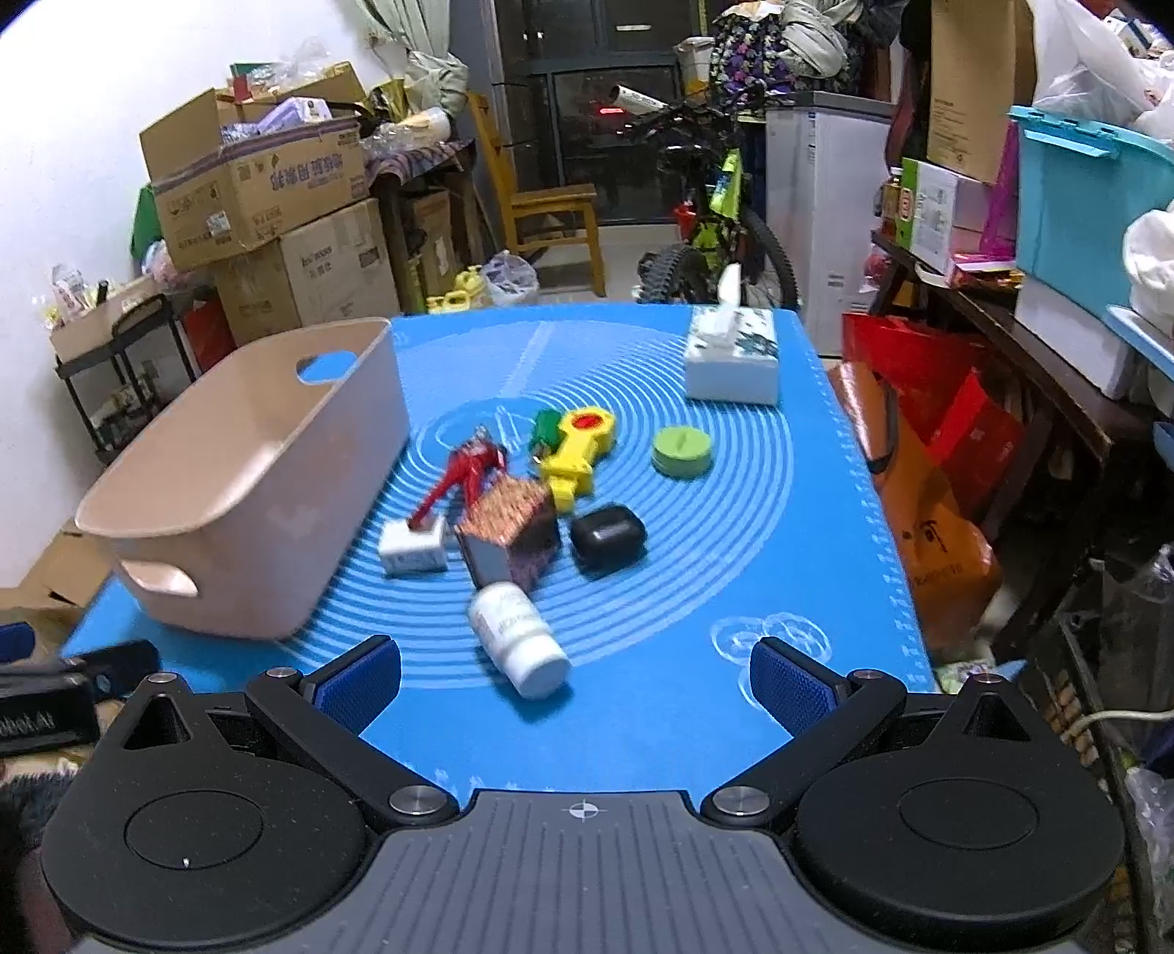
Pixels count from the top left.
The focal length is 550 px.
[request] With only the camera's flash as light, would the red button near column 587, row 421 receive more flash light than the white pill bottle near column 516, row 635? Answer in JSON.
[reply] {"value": "no"}
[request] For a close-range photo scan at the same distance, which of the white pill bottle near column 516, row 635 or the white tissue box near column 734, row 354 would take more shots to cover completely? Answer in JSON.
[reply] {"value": "the white tissue box"}
